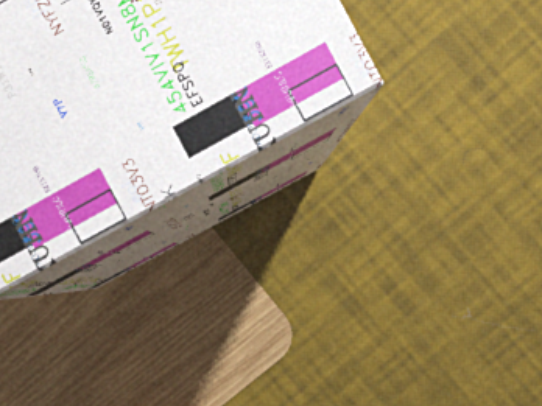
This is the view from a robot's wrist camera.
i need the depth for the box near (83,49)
11.6cm.

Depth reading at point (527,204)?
21.4cm.

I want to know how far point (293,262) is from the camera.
20.6cm.

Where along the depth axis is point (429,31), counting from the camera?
22.1cm.

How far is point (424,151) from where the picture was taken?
21.5cm.

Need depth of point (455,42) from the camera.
22.1cm.

